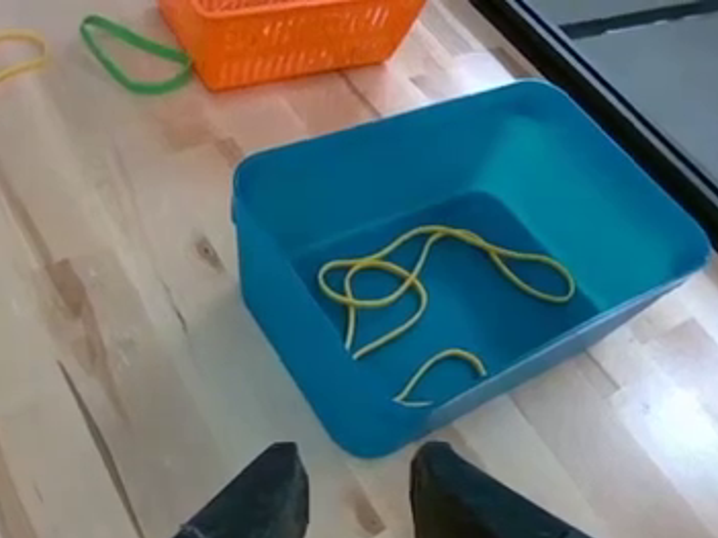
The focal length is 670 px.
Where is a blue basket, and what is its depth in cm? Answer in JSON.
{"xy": [496, 164], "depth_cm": 35.9}
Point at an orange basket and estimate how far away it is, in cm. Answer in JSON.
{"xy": [254, 41], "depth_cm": 35.5}
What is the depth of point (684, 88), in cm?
201.7
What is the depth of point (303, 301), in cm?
24.4
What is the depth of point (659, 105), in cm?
195.0
